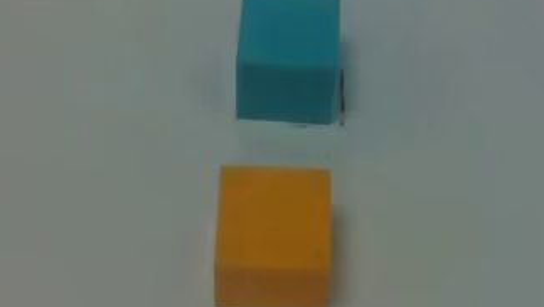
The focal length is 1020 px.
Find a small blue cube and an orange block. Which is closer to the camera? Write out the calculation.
Small blue cube: at (288, 31), depth ~ 41.1 cm
Orange block: at (273, 231), depth ~ 35.8 cm
Comparison: 35.8 < 41.1
Answer: orange block
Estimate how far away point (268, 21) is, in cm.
41.4
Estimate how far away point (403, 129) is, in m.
0.432
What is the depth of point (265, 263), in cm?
35.2
